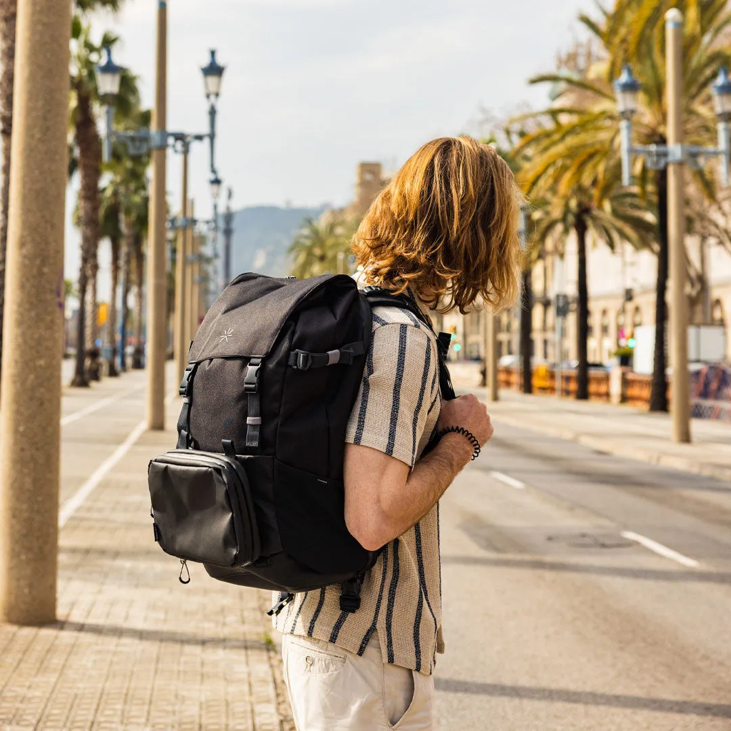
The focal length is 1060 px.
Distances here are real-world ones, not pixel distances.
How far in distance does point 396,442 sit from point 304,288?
1.11 feet

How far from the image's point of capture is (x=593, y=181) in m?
32.3

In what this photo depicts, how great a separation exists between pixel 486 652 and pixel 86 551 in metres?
3.36

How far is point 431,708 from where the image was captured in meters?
2.13

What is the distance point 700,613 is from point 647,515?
4182mm

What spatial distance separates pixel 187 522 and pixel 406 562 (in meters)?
0.44

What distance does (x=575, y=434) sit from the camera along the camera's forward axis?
68.6ft

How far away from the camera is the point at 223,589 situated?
6.80m

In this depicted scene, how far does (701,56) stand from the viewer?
23.3m

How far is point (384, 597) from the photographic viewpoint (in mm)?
2096

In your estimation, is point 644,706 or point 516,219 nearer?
point 516,219

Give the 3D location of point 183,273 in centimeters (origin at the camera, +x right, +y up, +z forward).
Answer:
(-671, 338, 3912)

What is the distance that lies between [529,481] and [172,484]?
12091 millimetres

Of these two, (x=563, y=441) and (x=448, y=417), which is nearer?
(x=448, y=417)

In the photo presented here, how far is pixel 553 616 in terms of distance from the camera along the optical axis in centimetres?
665

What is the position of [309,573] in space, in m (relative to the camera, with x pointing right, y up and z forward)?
(-0.10, -0.39, 1.97)

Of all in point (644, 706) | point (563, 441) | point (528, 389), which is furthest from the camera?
point (528, 389)

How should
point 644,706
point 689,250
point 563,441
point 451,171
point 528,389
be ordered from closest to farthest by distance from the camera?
point 451,171
point 644,706
point 563,441
point 528,389
point 689,250

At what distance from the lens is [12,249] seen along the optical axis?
17.8ft

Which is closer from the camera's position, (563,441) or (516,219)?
(516,219)

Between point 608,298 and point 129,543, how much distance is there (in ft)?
243

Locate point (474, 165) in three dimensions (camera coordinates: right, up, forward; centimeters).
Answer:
(22, 40, 212)

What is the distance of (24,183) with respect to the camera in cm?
536
